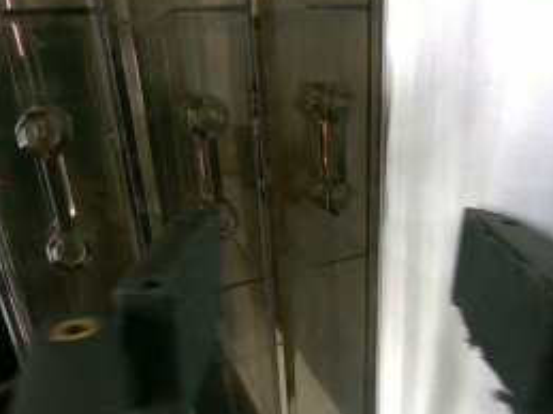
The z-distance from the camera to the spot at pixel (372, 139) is 130 millimetres.
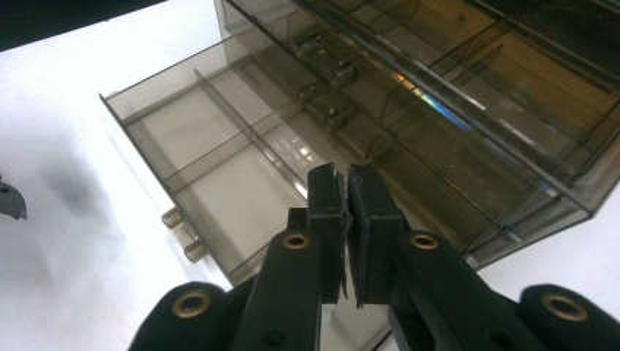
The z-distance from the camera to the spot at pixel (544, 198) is 107 millimetres.
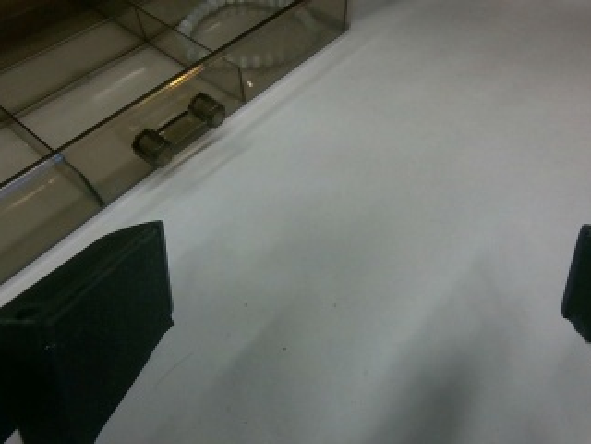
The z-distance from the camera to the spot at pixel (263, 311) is 125 millimetres.
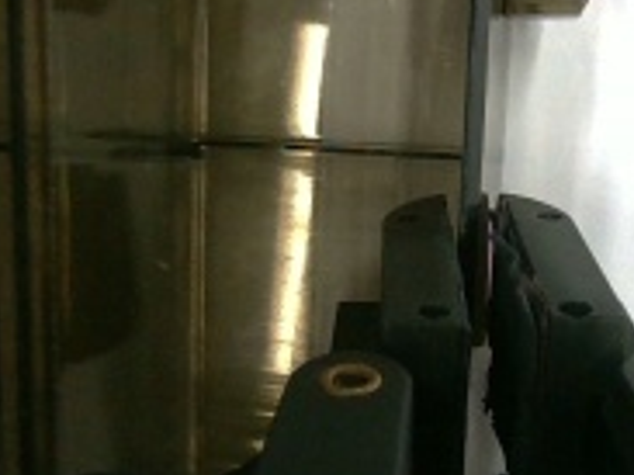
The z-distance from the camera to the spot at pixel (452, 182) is 102 millimetres.
